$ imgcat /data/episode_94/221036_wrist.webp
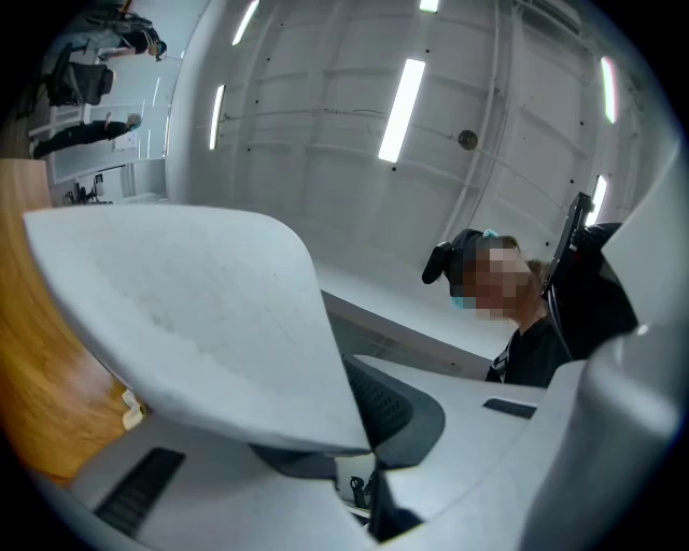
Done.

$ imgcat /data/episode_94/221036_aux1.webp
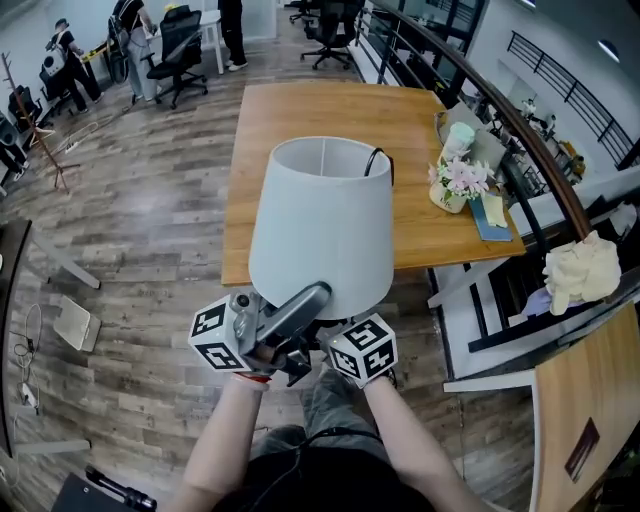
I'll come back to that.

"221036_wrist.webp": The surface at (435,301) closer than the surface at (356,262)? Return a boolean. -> True
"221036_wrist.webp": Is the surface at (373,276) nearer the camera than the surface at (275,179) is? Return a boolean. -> True
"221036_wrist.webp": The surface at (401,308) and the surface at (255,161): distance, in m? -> Approximately 3.70 m.
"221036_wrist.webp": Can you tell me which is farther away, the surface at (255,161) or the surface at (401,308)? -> The surface at (255,161).
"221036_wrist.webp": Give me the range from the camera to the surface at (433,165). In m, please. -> Approximately 1.74 m.
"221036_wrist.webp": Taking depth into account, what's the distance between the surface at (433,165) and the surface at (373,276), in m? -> Approximately 1.70 m.
